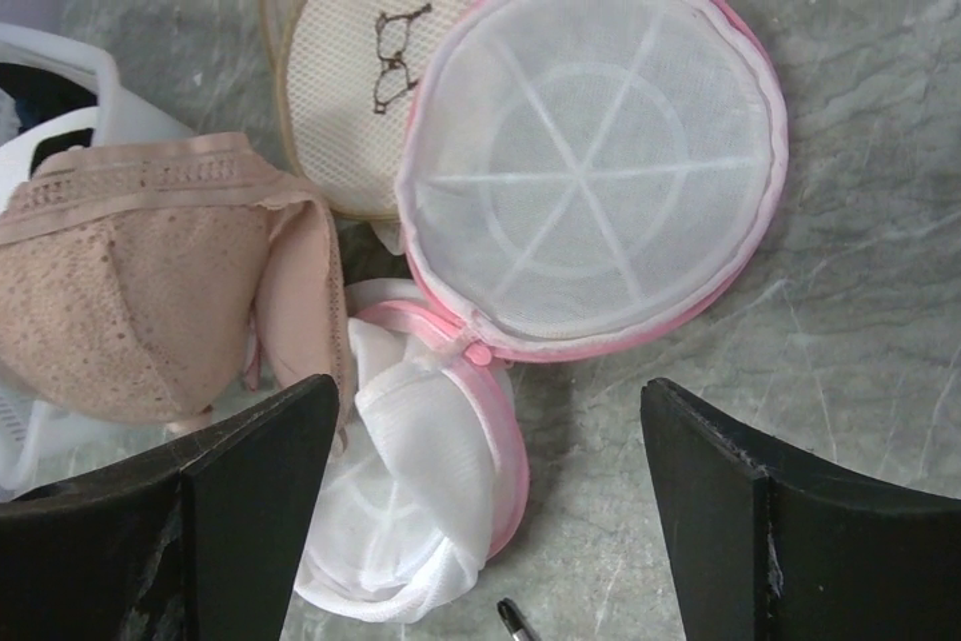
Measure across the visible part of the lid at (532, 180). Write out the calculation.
True size ≈ 15.8 cm
Endpoints: (398, 180), (782, 180)
Apparent size = 782 - 398 = 384 px
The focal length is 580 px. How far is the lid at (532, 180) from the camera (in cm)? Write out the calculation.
Distance from the camera = focal length · true size / apparent size = 580 · 15.8 / 384 = 23.9 cm
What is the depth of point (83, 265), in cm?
23.8
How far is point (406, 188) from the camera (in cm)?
26.0
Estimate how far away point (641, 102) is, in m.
0.233
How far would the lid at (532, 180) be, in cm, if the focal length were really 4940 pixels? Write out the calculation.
Distance from the camera = focal length · true size / apparent size = 4940 · 15.8 / 384 = 203.3 cm
